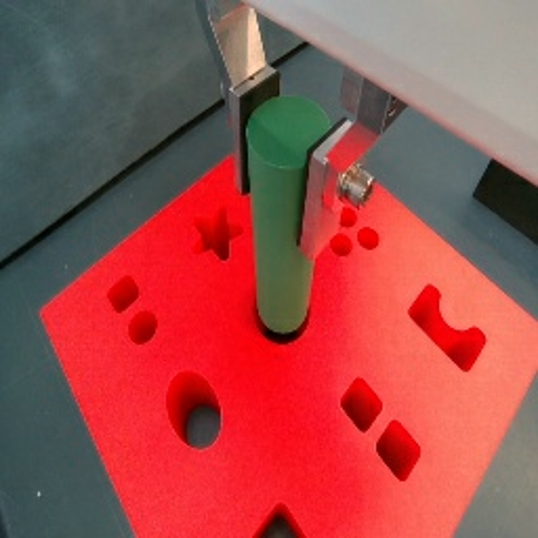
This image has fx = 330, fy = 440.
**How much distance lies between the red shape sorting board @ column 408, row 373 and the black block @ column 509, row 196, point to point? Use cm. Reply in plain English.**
Straight line: 19.0cm.

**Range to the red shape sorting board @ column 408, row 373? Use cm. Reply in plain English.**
Close to 18.8cm.

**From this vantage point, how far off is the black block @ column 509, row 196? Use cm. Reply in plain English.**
28.6cm from the camera.

